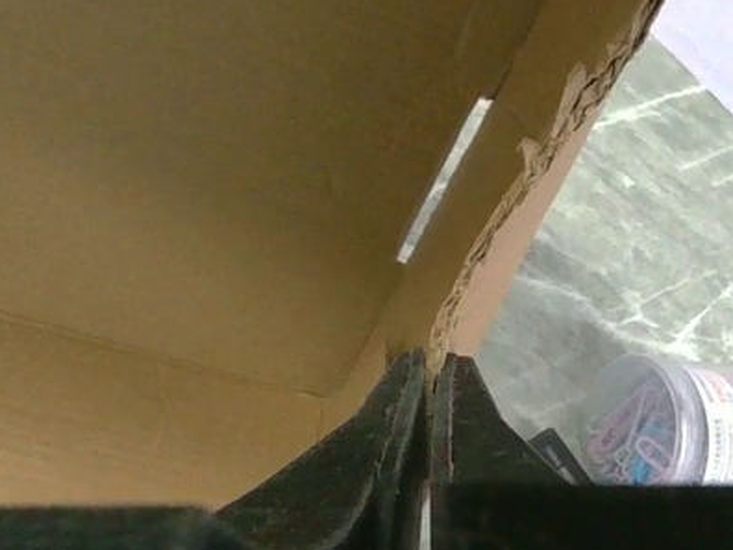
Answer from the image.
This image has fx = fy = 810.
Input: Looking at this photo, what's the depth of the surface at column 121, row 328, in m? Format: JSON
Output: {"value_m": 0.268}
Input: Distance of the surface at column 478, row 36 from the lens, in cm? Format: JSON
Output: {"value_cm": 19.8}
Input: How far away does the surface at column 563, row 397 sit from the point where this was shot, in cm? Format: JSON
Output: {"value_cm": 33.0}
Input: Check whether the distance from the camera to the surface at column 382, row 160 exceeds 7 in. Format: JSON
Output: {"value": true}
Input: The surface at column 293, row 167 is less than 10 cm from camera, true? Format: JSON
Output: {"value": false}
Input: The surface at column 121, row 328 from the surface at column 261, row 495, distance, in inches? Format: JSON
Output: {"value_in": 7.7}
